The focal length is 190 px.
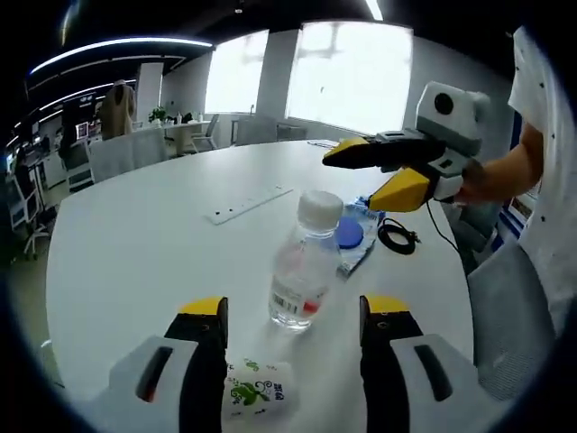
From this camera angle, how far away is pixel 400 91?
1734 millimetres

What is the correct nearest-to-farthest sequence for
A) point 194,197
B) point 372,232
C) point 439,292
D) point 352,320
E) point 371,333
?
point 371,333, point 352,320, point 439,292, point 372,232, point 194,197

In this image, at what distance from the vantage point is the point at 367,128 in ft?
7.195

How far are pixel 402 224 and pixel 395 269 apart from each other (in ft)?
0.749

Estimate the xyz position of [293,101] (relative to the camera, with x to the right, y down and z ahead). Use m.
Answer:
(-0.007, -1.756, 2.576)

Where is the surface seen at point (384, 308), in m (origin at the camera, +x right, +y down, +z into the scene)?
(0.049, 0.051, 0.086)

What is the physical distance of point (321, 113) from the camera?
7.999ft

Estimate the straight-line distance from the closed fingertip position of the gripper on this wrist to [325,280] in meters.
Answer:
0.038

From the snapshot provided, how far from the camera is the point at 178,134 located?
3.374 meters

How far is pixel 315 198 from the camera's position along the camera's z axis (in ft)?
0.428

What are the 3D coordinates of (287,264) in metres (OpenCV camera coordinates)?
(-0.005, 0.040, 0.149)

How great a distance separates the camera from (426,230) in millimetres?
497

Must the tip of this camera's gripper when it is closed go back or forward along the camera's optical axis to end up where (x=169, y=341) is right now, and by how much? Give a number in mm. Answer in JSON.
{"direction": "back", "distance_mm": 74}

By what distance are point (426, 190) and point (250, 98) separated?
365.7 centimetres

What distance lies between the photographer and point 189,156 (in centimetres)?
81.1

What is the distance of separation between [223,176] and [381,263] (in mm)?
557

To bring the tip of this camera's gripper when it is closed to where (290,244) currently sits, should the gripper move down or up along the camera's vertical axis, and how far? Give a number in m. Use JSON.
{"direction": "up", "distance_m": 0.028}

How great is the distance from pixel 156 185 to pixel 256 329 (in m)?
0.557

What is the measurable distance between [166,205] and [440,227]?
2.843 feet

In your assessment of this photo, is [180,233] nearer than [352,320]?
No

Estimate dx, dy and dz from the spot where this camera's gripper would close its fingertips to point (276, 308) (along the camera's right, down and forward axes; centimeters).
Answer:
(-1.5, 4.5, 5.3)

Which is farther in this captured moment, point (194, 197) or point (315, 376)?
point (194, 197)

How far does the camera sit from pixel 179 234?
0.329 metres

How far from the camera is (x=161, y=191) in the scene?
0.467 metres

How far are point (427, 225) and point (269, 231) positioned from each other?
52.0cm

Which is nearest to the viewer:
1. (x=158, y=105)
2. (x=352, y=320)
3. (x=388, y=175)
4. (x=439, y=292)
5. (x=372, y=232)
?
(x=352, y=320)

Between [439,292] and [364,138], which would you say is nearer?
[364,138]
